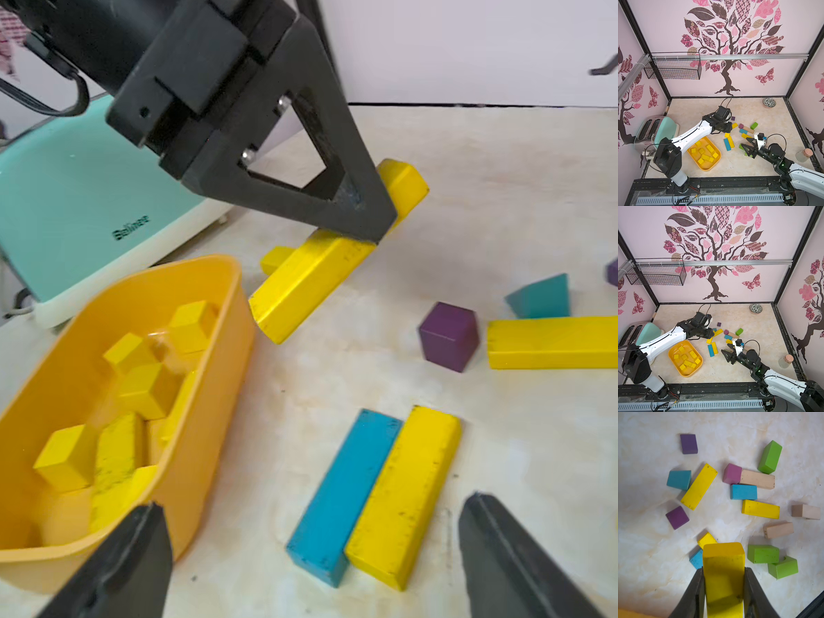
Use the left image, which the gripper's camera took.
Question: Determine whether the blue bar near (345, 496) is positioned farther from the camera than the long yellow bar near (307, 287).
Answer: Yes

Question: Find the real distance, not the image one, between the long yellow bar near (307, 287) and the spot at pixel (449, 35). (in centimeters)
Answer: 61.0

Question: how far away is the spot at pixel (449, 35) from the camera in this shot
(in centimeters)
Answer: 63.9

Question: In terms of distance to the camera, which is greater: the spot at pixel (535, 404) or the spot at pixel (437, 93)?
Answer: spot at pixel (437, 93)

